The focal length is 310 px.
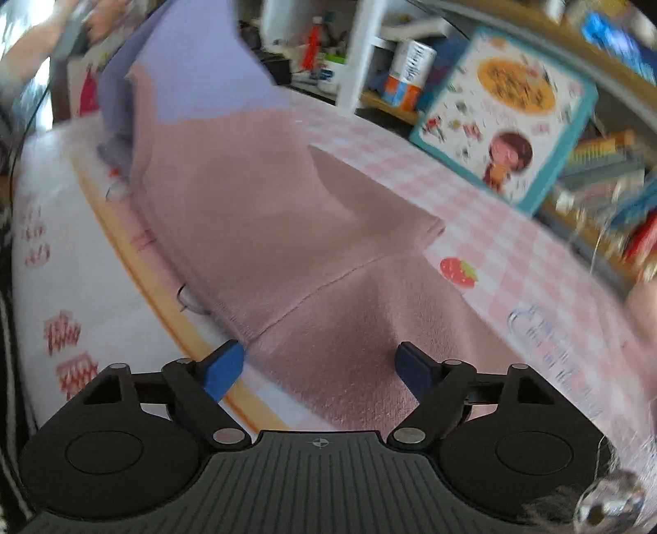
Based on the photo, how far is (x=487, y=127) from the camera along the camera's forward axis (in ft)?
1.316

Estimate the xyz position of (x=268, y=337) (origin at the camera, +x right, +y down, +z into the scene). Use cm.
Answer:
(-2.3, 2.9, 13.8)

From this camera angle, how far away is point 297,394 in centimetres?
12.5

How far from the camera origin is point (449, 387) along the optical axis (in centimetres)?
7.5

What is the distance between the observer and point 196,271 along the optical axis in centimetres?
15.7

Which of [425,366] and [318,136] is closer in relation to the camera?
[425,366]

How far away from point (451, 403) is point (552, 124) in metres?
0.500

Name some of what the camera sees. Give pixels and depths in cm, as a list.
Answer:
- pink checked cloth [484,221]: 31.0 cm

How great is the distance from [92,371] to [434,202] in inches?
12.94

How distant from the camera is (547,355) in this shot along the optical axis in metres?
0.186

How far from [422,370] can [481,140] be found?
455 mm

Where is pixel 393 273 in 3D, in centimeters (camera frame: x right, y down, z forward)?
(4.6, 0.0, 18.7)

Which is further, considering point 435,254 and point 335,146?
point 335,146

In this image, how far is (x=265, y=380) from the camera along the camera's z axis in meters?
0.128

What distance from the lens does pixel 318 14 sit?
740 mm

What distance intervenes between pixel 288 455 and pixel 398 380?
3.67 inches

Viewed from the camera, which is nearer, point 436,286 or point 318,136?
point 436,286

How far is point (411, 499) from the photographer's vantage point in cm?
3.8
